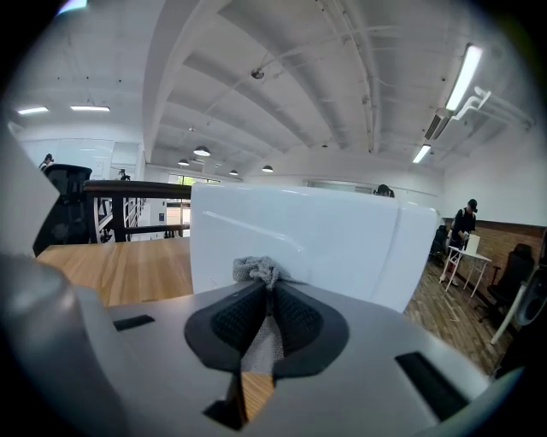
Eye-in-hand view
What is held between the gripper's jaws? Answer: A grey cloth
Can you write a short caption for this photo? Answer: A gripper works close to a glossy white object in a large room with a white ceiling.
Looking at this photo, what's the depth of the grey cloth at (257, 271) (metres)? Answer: about 0.11 m
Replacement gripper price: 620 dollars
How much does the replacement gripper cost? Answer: 620 dollars
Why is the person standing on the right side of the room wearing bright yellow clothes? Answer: The person on the right is actually wearing dark clothes, not bright yellow ones.
